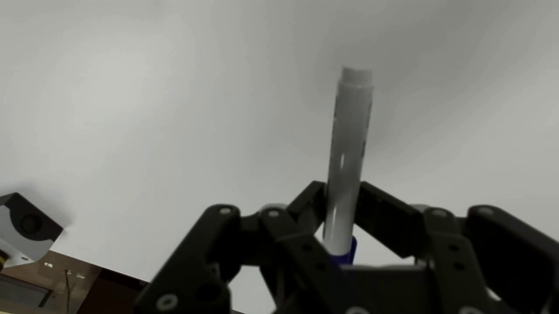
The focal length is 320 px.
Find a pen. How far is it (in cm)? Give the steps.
Pixel: (346, 162)
Edges: (329, 163), (362, 167)
Size in pixels = sqrt((362 - 329)^2 + (167 - 163)^2) = 33 px
True size ≈ 1.6 cm
Depth = focal length * true size / size in pixels = 320 * 1.6 / 33 = 15.5 cm
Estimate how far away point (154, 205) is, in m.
0.410
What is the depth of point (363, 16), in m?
0.242
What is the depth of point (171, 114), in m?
0.311
